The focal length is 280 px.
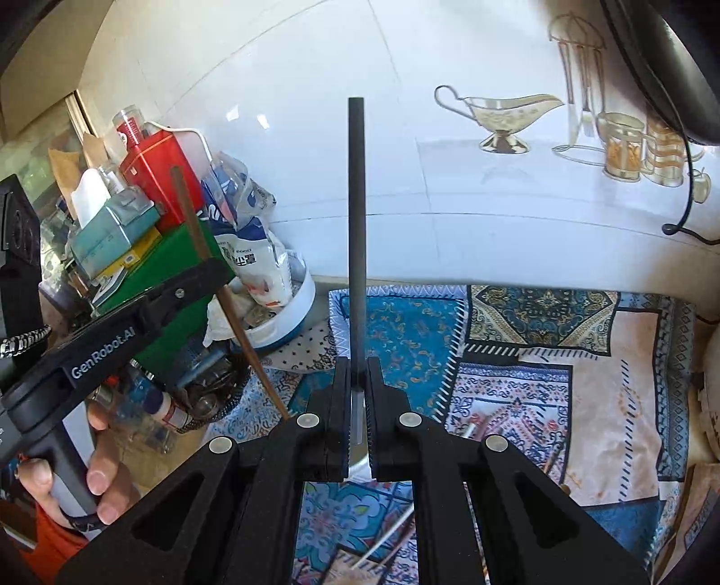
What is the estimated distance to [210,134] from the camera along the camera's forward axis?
0.359m

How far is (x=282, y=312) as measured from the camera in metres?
0.399

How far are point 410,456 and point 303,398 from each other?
1.200 feet

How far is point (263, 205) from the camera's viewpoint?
337 millimetres

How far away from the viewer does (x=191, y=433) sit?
0.405 metres

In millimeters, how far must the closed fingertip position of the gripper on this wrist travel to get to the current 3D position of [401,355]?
288

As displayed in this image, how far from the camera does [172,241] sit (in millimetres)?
419

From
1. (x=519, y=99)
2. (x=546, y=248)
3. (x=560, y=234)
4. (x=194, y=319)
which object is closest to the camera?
(x=519, y=99)

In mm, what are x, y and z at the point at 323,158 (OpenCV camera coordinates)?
(-38, -183, 332)

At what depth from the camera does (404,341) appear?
0.418m

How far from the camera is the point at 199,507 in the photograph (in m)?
0.042

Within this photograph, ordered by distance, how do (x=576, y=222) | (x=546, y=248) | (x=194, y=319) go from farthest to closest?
(x=194, y=319) → (x=546, y=248) → (x=576, y=222)

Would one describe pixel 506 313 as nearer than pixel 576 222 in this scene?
No

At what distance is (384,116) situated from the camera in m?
0.258

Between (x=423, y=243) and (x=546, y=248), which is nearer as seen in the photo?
(x=546, y=248)

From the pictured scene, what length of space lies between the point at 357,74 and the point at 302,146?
130 millimetres

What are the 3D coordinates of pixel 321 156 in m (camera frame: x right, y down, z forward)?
(-0.040, -0.185, 0.331)

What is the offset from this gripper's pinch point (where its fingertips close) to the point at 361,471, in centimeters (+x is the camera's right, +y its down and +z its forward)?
(0.8, 13.0, 10.0)

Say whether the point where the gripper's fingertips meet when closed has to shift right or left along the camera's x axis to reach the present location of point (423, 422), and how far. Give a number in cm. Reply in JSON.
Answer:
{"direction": "right", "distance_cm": 2.0}

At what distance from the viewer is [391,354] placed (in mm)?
410

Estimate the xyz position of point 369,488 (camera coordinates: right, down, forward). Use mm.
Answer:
(21, 231, 279)

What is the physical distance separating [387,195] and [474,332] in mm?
235

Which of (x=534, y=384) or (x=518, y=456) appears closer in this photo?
(x=518, y=456)

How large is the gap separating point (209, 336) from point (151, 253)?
0.626 ft

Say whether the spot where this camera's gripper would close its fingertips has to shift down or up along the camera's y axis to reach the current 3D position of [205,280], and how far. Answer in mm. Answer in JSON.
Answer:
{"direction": "up", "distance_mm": 46}

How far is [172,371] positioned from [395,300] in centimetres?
42.7

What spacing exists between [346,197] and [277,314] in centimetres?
20.5
